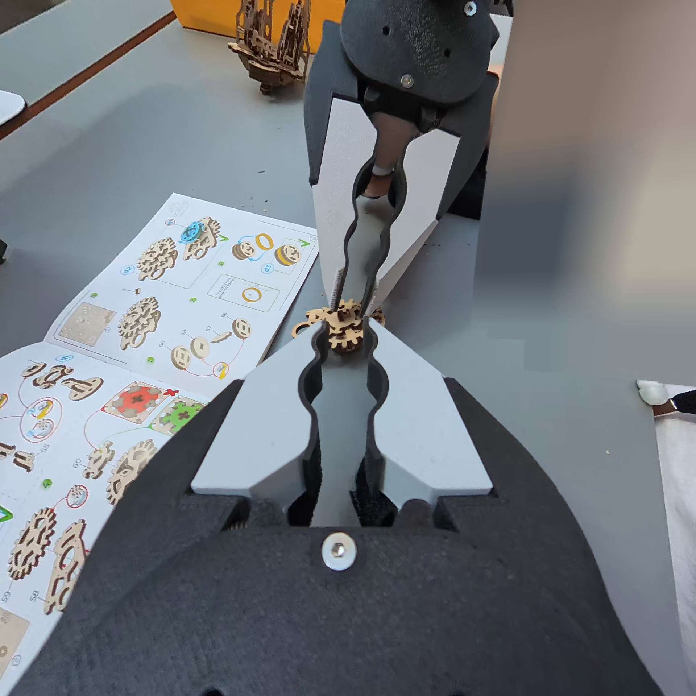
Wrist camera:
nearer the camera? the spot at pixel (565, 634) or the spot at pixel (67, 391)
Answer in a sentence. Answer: That would be the spot at pixel (565, 634).
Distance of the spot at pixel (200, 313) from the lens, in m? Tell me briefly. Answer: Estimated at 0.201 m.
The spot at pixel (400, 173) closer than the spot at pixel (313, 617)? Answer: no
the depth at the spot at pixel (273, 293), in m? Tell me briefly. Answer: 0.212 m, roughly.
